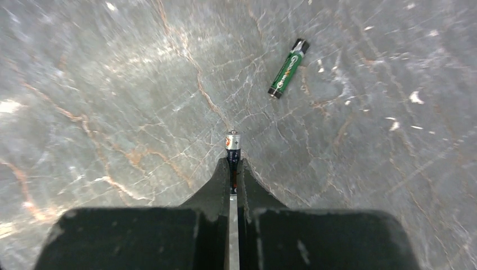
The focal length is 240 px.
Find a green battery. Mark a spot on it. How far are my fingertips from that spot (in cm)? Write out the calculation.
Where the fingertips would meet: pixel (234, 163), depth ~ 15.0 cm
Green battery: pixel (300, 47), depth ~ 16.2 cm
Forward = object depth - fingertip depth = 16.2 - 15.0 = 1.2 cm
Right of the fingertips ~ 4.4 cm
Down from the fingertips ~ -7.6 cm
Straight-line distance = sqrt(forward**2 + right**2 + down**2) = sqrt(1.2**2 + 4.4**2 + (-7.6)**2) = 8.9 cm
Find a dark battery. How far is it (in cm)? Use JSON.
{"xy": [232, 138], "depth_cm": 14.1}
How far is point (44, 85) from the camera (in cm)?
17.1
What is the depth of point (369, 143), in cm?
18.6
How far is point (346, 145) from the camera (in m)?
0.185
